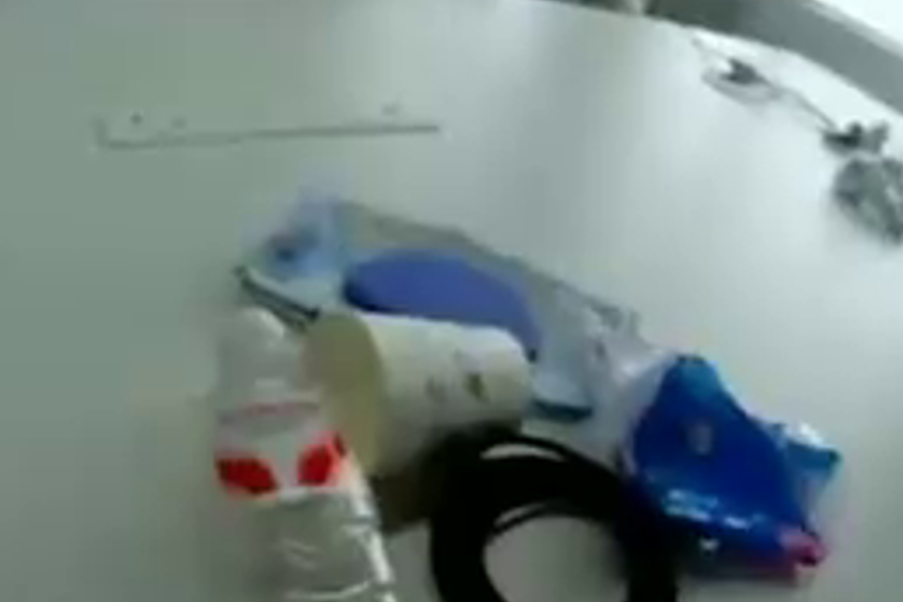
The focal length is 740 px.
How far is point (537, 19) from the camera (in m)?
1.135
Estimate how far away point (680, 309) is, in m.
0.487
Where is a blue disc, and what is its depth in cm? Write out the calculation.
Pixel: (404, 285)
Opposite edges: (354, 267), (530, 316)
Apparent size = √((530 − 354)² + (316 − 267)²) = 183 px
True size ≈ 10.3 cm
Distance from the camera = focal length × true size ÷ apparent size = 740 × 10.3 ÷ 183 = 41.7 cm
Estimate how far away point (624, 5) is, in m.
2.104
